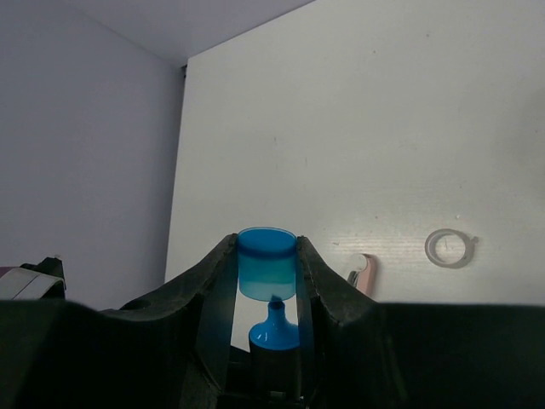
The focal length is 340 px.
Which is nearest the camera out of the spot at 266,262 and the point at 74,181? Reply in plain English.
The spot at 266,262, by the look of it.

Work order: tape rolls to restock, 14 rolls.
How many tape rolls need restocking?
14 rolls

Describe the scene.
A dark gripper holds a blue item near the bottom of the view, above a pale, flat surface. A light ring-shaped object and a small pinkish item lie on the surface. A plain, shadowed area is on the left.

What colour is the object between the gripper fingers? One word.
Blue

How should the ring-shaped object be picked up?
Grip it gently by its outer edges so it doesn't slip or get crushed.

